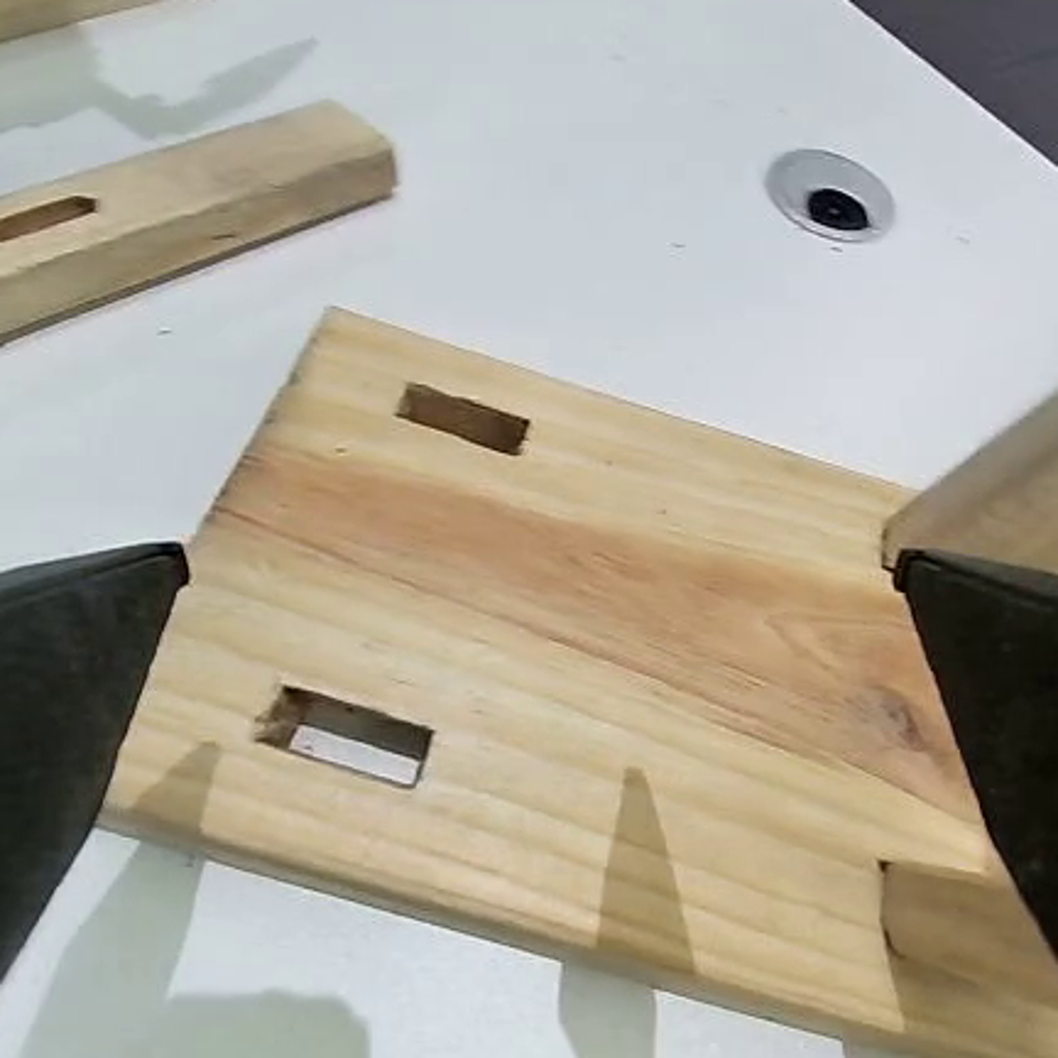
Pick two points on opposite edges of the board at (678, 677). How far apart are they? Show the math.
Real span: about 14.5 cm
Opposite edges: (595, 956), (750, 440)
Span in pixels = sqrt((750 - 595)^2 + (956 - 440)^2) = 539 px
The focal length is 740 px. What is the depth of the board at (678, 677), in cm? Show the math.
Distance from the camera = focal length * real span / span in pixels = 740 * 14.5 / 539 = 19.9 cm
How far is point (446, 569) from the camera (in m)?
0.189
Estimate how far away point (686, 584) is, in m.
0.198
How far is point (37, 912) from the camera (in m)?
0.073
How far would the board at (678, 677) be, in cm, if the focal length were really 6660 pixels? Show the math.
Distance from the camera = focal length * real span / span in pixels = 6660 * 14.5 / 539 = 179.2 cm
